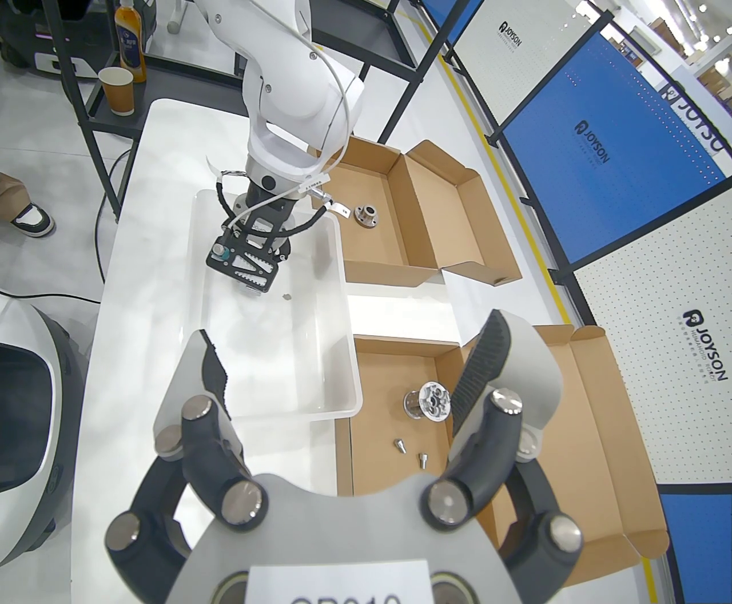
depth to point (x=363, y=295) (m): 0.487
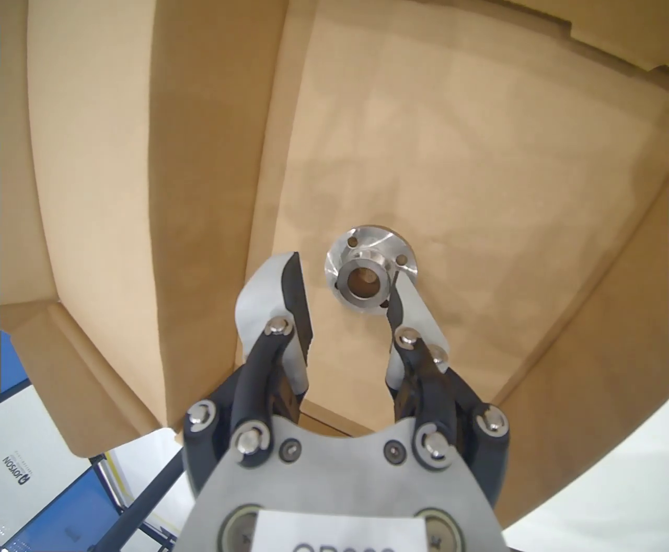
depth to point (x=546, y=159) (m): 0.106
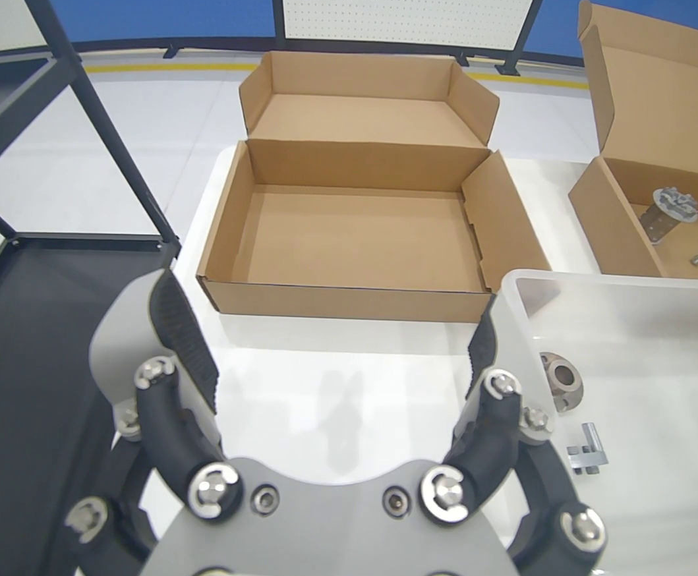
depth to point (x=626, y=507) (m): 0.261
